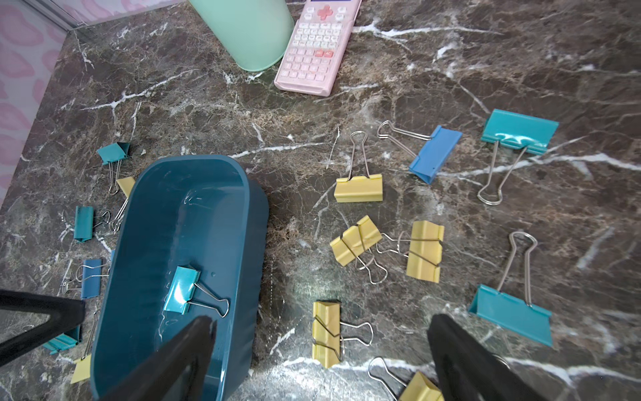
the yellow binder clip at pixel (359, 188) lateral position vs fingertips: Right: 0.042 m
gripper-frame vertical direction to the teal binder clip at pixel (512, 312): Down
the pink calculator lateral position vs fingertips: Left: 0.010 m
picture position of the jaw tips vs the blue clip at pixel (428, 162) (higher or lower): Lower
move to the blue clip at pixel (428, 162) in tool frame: Right: 0.109 m, then up: 0.020 m, then forward: 0.156 m
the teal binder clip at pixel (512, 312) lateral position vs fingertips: Right: 0.158 m
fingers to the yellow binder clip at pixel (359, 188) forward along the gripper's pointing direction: 0.157 m
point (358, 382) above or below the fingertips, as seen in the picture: Below
